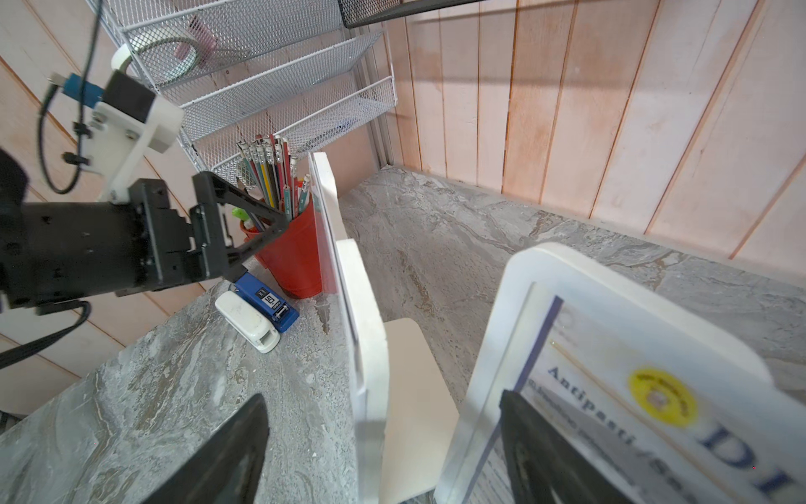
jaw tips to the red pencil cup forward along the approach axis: 251 mm
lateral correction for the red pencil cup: Left
